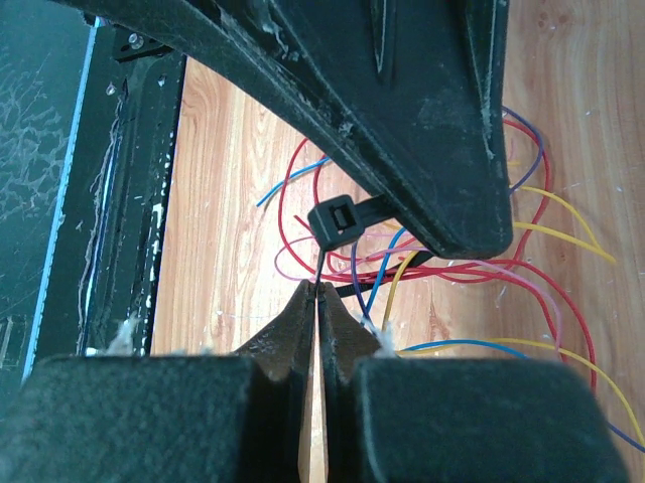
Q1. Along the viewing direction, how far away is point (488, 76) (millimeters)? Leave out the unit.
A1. 75

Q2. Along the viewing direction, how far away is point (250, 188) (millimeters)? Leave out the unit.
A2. 284

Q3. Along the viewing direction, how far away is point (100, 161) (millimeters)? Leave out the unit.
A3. 353

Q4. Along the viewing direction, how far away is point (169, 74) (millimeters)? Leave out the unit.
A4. 345

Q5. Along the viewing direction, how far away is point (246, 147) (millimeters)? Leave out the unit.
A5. 294

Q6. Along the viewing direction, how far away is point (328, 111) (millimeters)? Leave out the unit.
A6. 69

